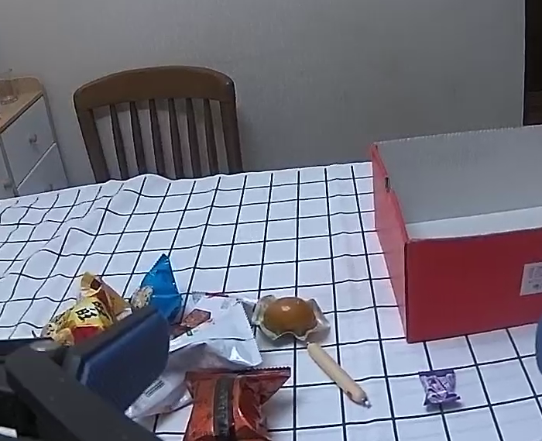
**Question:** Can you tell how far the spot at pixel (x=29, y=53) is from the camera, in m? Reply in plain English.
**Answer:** The range from the camera to the spot at pixel (x=29, y=53) is 1.39 meters.

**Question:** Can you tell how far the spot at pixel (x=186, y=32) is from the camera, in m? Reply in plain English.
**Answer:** The range from the camera to the spot at pixel (x=186, y=32) is 1.38 meters.

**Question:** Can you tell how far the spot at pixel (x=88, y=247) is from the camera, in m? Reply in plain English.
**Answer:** The range from the camera to the spot at pixel (x=88, y=247) is 0.72 meters.

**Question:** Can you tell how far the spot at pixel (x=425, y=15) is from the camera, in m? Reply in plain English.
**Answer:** The range from the camera to the spot at pixel (x=425, y=15) is 1.35 meters.

